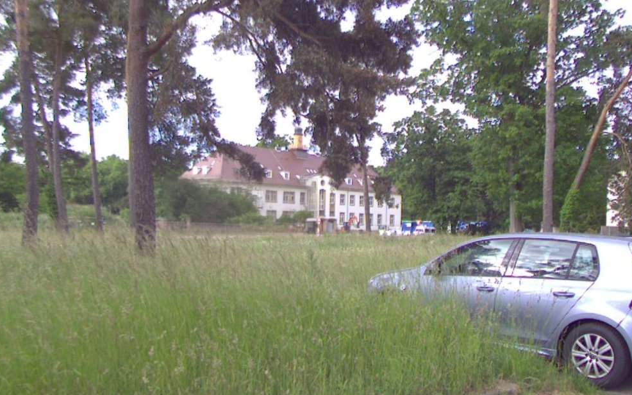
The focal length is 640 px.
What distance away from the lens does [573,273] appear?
21.7 ft

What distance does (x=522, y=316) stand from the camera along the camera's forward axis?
5515 mm

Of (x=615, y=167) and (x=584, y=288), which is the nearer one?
(x=584, y=288)

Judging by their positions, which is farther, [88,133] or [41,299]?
[88,133]

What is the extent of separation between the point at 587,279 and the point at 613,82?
5267 centimetres

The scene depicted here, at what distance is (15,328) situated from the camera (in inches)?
148

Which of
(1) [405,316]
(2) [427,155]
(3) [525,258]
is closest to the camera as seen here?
(1) [405,316]

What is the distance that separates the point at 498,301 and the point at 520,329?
0.40 metres

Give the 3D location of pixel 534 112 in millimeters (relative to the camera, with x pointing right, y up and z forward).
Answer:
(17414, 6454, 51441)

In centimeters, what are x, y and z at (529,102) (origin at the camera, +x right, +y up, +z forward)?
(1929, 821, 5843)

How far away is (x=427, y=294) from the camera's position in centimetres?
604

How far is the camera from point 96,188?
4597 centimetres

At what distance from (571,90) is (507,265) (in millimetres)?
53163

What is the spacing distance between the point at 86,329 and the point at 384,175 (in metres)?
60.8

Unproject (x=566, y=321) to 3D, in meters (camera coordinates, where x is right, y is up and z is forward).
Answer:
(2.53, -1.21, 6.41)

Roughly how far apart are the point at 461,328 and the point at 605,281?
61.4 inches

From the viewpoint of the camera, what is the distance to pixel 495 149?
186 feet

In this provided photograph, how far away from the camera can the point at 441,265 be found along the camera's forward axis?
6697 millimetres

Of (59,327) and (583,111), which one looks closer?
(59,327)

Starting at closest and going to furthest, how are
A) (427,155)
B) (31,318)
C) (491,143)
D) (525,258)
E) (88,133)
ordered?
(31,318) < (525,258) < (88,133) < (491,143) < (427,155)

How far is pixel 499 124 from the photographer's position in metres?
55.9

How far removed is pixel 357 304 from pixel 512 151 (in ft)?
167

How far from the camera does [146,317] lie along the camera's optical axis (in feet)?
14.9
